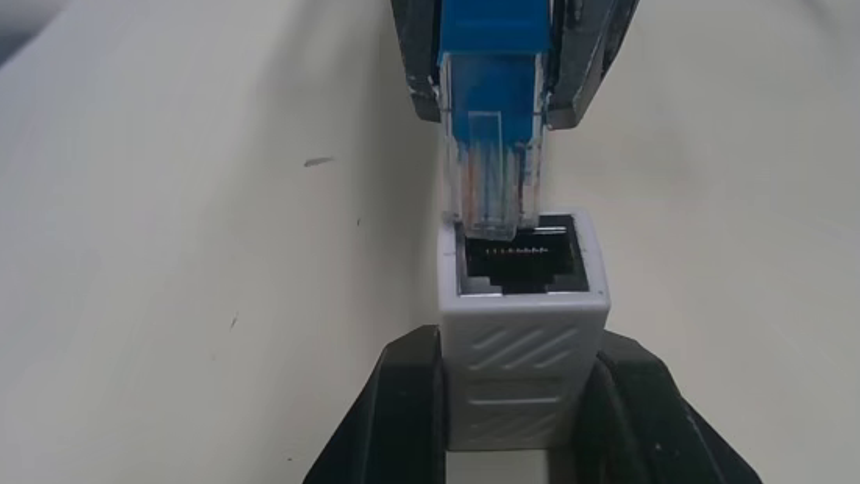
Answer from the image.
Q1. Would the white coupler seen at [520, 322] make it through a 0.03 meters-wide passage? Reply YES or NO.
A1. YES.

